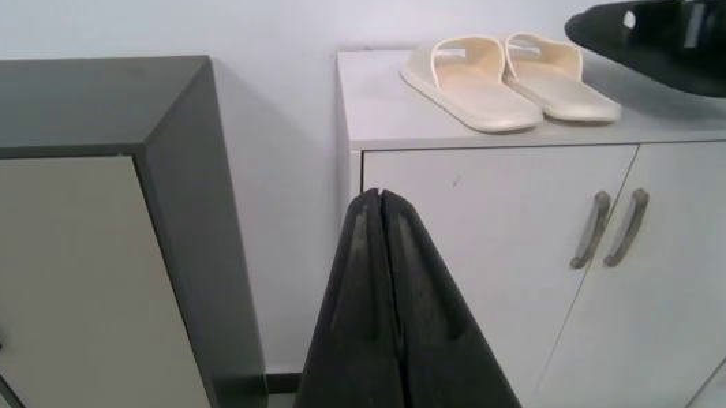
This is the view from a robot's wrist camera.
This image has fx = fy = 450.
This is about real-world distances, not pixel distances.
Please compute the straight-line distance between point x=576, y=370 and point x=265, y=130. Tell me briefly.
Straight line: 24.5 inches.

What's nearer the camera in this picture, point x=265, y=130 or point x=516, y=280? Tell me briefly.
Point x=516, y=280, I think.

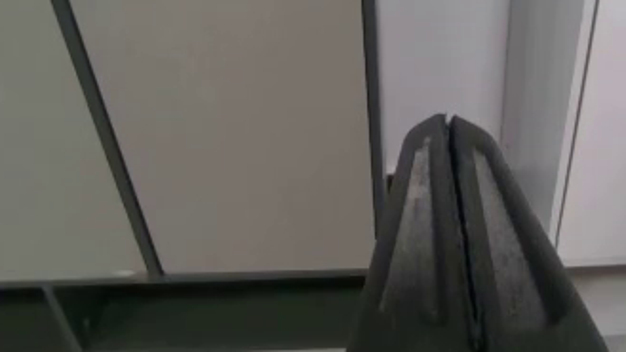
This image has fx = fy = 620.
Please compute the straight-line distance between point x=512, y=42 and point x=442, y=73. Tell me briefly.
Straight line: 5.0 inches.

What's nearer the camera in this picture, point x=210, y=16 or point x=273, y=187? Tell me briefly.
Point x=210, y=16, I think.

